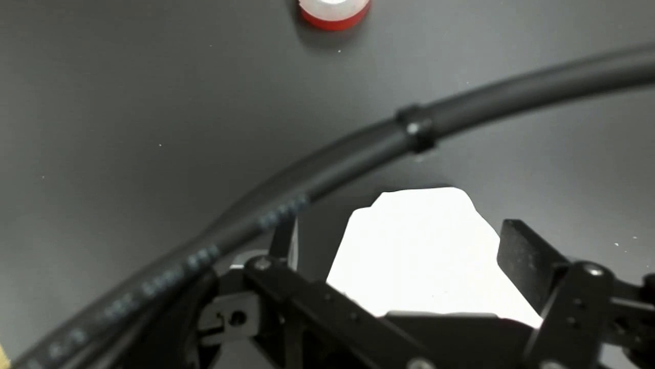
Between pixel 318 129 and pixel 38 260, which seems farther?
pixel 38 260

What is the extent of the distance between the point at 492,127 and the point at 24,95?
0.350 meters

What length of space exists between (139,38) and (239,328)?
24.6 cm

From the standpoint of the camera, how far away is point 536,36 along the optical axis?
0.258m

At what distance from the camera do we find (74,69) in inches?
11.02

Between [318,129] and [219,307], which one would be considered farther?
[318,129]

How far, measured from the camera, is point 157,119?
282 mm

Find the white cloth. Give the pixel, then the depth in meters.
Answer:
[419, 251], 0.284 meters

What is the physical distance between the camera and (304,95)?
0.274 meters

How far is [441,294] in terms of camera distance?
28.8 centimetres

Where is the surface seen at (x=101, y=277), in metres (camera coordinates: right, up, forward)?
(-0.185, -0.073, 0.304)

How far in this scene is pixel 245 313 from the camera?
0.114m

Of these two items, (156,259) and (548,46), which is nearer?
(548,46)

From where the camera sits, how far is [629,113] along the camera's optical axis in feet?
0.860

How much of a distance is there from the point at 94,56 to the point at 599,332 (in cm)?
33.0

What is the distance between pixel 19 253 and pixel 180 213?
140 mm

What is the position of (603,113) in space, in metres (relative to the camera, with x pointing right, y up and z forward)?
(0.192, 0.052, 0.263)

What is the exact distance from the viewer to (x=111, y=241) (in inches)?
11.76
